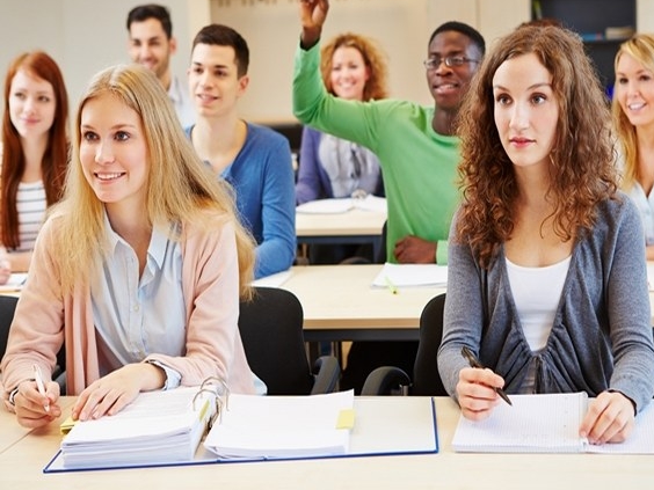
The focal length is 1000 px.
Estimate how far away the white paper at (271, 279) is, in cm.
320.7
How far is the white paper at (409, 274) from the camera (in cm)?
308.0
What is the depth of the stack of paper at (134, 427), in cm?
170.7
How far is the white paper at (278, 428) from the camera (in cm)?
179.0
